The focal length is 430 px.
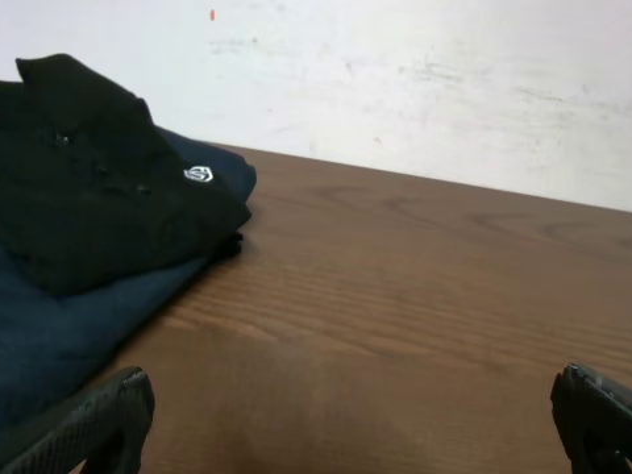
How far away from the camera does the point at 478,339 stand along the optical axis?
0.35 m

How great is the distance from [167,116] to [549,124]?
0.53 m

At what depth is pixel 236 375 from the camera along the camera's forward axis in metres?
0.29

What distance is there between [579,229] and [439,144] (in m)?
0.22

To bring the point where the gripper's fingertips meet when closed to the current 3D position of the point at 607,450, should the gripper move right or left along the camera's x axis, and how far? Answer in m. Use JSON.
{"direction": "right", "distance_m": 0.048}

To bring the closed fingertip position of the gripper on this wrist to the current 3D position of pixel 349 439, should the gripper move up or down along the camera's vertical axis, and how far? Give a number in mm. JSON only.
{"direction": "down", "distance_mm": 91}

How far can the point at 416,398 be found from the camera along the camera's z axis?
0.29 metres

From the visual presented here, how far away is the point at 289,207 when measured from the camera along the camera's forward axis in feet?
1.62

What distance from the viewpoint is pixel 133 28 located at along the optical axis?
57.7 cm

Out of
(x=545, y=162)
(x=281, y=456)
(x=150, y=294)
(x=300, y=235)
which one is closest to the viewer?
(x=281, y=456)

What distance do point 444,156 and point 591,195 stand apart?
23.1 cm

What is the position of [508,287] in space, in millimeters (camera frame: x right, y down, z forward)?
(194, 51, 414)

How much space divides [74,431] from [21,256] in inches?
8.83

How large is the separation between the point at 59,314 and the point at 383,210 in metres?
0.36

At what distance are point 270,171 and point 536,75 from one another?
36.3 centimetres

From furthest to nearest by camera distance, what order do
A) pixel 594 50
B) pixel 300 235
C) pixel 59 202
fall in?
pixel 594 50
pixel 300 235
pixel 59 202

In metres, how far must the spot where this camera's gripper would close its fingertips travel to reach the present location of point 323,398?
0.20

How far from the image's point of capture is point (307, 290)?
377 millimetres

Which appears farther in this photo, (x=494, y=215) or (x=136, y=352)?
(x=494, y=215)

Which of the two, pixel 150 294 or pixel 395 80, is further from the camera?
pixel 395 80

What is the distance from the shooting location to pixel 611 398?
71mm

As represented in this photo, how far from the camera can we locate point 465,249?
0.47 m

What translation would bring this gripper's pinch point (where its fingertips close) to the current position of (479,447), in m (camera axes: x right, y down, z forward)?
(0.098, 0.101, 0.170)

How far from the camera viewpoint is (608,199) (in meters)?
0.59

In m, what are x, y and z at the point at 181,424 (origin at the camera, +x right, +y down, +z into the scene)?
(-0.080, 0.112, 0.261)

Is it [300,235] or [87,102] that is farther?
[300,235]

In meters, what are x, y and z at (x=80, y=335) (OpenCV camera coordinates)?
(-0.134, 0.056, 0.258)
